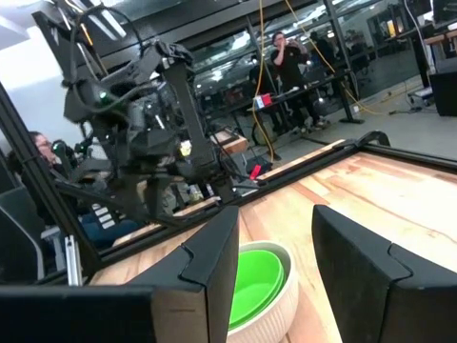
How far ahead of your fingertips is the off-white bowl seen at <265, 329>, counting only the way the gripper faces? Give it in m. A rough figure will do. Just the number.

0.12

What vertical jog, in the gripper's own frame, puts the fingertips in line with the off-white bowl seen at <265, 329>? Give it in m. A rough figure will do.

down by 0.19

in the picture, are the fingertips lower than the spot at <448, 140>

yes

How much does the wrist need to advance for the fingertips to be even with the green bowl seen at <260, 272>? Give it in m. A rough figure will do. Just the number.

0.21

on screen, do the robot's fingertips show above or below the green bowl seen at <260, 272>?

above

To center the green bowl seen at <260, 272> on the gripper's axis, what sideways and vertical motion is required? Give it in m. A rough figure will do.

left by 0.00, down by 0.19

